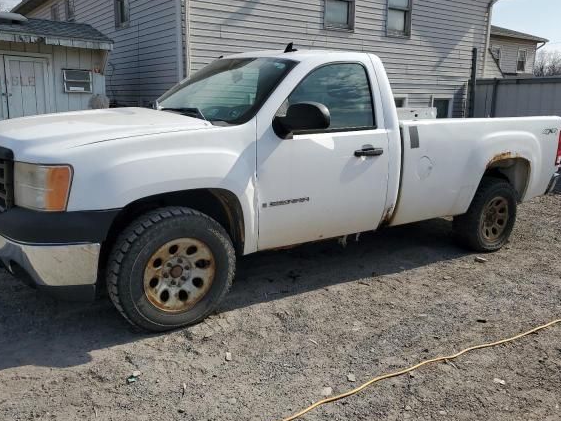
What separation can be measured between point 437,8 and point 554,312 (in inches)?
500

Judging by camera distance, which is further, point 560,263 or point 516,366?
point 560,263

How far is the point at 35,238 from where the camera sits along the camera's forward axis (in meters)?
3.04

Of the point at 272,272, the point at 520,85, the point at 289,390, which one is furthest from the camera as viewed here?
the point at 520,85

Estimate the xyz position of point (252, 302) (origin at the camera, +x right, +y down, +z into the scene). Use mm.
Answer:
(-225, 737, 4174)

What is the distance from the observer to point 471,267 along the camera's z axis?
520 centimetres

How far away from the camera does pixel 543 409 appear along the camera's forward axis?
2.86 m

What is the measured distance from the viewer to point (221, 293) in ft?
12.2

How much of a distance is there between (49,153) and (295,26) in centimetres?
1004

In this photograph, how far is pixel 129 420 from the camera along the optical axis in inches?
105

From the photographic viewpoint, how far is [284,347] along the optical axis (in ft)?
11.4

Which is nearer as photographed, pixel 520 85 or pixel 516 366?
pixel 516 366

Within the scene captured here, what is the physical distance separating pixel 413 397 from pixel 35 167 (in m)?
2.55

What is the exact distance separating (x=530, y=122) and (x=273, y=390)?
4.16m

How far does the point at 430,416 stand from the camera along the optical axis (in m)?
2.77

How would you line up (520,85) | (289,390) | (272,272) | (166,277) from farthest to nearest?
(520,85)
(272,272)
(166,277)
(289,390)

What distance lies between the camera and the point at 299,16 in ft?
39.8

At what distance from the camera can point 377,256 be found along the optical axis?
5452 mm

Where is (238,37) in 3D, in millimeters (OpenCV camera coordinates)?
(-909, -3740, 11204)

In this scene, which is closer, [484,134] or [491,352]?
[491,352]

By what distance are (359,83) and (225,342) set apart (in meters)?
2.38

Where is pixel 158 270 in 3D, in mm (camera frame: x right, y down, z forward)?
(-807, 397, 3439)

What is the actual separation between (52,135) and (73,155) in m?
0.33
